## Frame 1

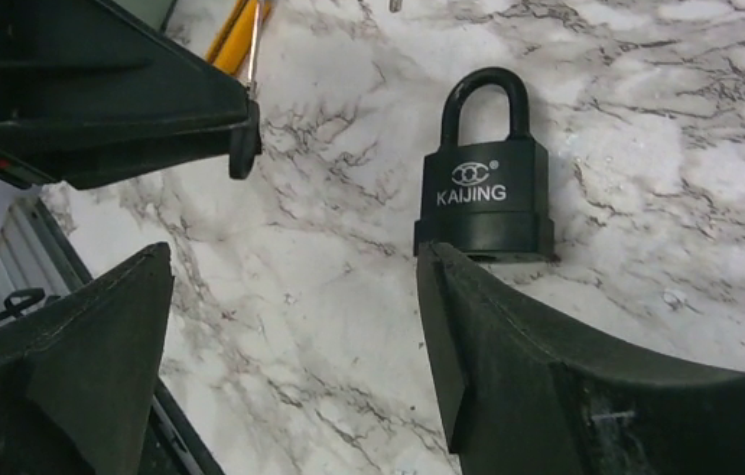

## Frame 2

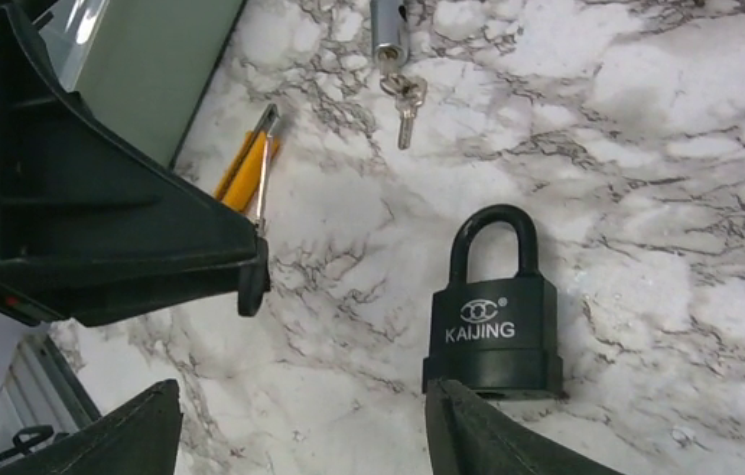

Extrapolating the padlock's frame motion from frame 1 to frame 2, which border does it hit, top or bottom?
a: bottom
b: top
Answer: a
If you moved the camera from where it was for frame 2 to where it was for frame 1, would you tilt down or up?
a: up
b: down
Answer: b
